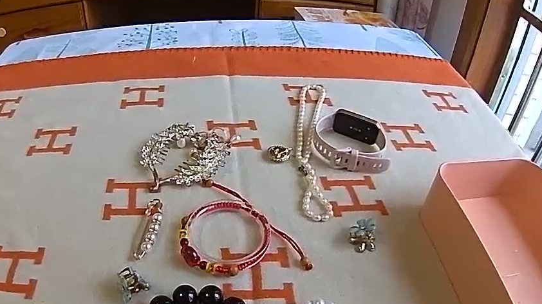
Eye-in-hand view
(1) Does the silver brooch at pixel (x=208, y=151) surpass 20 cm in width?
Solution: no
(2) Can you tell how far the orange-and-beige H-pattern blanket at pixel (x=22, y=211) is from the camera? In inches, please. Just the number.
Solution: 11.6
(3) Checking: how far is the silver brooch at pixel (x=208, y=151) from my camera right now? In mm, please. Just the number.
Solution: 336
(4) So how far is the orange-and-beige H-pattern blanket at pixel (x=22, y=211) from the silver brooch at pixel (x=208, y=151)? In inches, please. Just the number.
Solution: 6.5
